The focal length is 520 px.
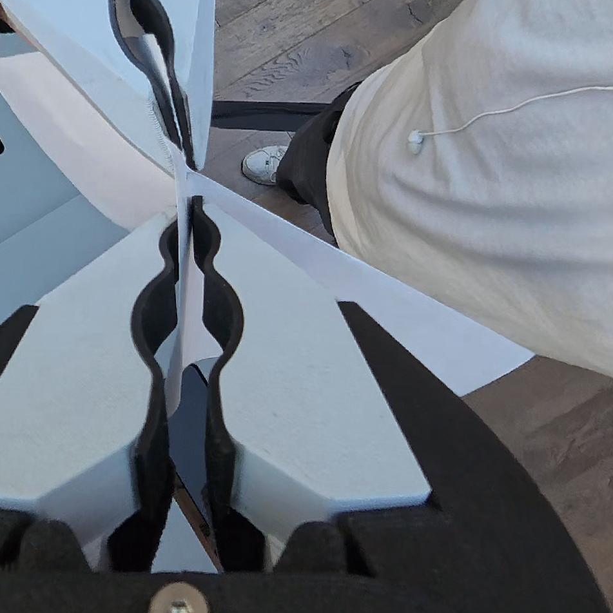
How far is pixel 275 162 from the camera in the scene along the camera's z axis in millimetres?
1418

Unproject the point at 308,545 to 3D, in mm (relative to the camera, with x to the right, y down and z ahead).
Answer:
(-1, 26, 63)

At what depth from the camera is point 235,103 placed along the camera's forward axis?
1.477m

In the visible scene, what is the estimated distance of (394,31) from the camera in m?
1.566

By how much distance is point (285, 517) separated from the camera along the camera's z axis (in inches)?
2.86

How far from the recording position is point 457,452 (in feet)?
0.256

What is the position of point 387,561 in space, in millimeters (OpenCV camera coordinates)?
(8, 28, 64)

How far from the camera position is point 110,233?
0.646 metres

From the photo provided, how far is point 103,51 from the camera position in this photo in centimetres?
11.6

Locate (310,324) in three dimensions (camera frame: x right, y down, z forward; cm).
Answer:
(-0.1, 0.2, 9.4)

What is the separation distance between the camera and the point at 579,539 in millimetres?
1768

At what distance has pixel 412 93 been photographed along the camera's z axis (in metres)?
0.493
